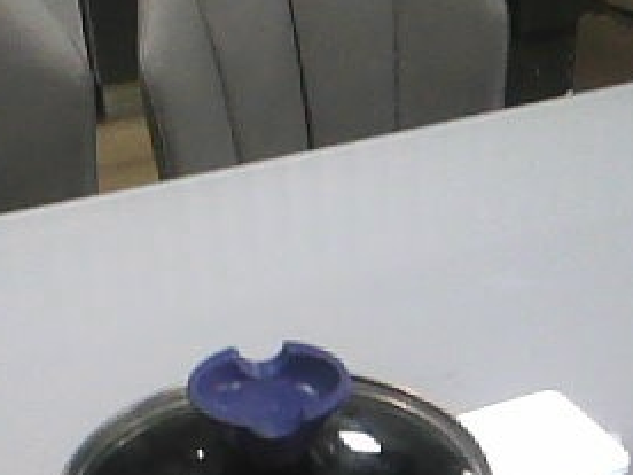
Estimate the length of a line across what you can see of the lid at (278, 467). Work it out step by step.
Real size ≈ 16.8 cm
Endpoints: (70, 462), (490, 473)
Size in the image = √((490 - 70)² + (473 - 462)²) = 420 px
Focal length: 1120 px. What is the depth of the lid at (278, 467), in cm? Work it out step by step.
Distance = focal length · real size / size in the image = 1120 · 16.8 / 420 = 44.8 cm
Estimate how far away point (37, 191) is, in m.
1.312
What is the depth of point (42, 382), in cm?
68.9
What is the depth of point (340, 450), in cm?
43.7
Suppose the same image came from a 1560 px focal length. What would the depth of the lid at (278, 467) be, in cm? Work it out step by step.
Distance = focal length · real size / size in the image = 1560 · 16.8 / 420 = 62.4 cm
